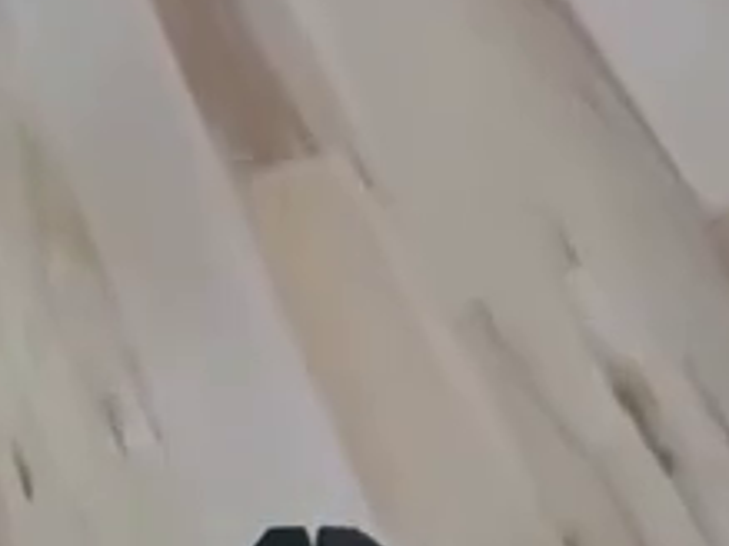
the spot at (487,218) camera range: 32.6 cm
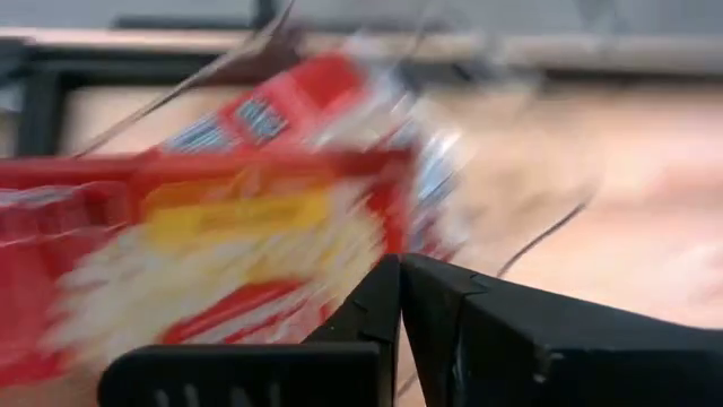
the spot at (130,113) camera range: 25.5 cm
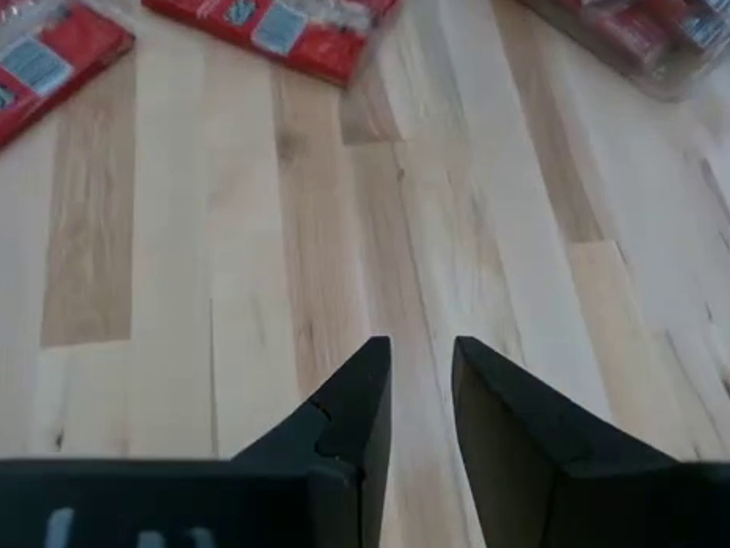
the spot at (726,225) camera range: 33.8 cm
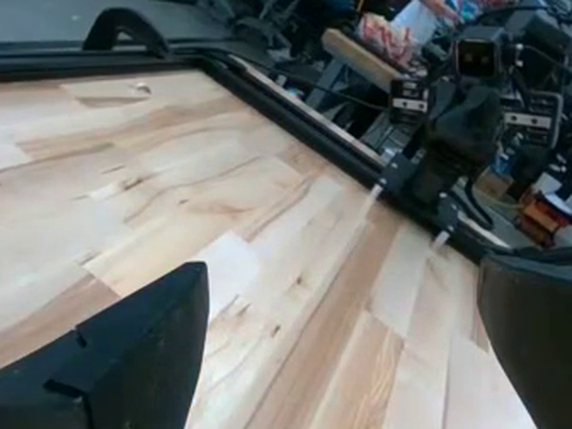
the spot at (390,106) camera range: 64.0 cm
